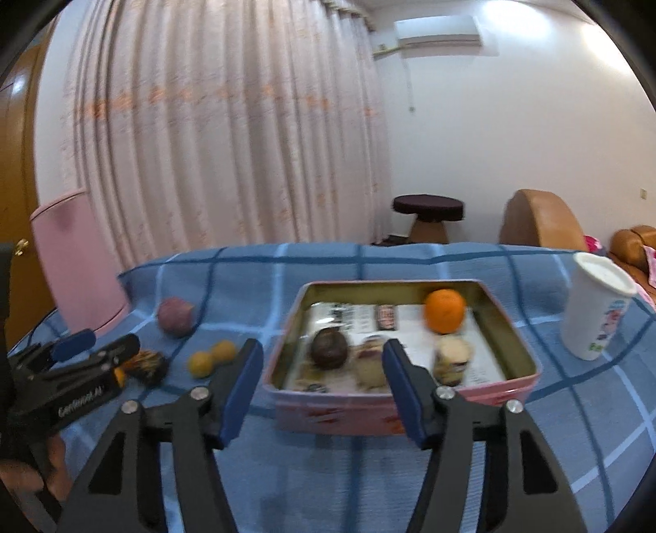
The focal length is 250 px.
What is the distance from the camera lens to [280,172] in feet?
4.130

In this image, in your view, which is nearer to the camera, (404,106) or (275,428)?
(275,428)

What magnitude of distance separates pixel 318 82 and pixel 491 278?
174.4 centimetres

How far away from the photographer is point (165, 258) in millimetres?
383

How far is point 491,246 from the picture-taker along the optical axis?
11.45 inches

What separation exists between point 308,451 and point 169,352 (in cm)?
20.0

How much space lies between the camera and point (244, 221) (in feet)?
4.095

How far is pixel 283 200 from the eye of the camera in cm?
132.0

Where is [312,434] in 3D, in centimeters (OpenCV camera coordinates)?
(-0.6, 11.3, 16.0)

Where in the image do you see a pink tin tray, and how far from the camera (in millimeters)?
(528, 361), 134 millimeters

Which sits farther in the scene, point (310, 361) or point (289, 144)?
point (289, 144)

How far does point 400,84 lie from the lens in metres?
1.786

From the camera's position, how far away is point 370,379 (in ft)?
0.613

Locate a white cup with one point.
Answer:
[595, 306]

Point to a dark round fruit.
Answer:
(328, 348)

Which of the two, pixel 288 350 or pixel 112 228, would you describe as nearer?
pixel 288 350

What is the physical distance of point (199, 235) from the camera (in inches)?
41.79

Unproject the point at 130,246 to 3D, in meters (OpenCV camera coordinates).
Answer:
(-0.767, -0.140, 0.798)

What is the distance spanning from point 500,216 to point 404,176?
3.398 ft

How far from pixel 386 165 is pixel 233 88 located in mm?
1686
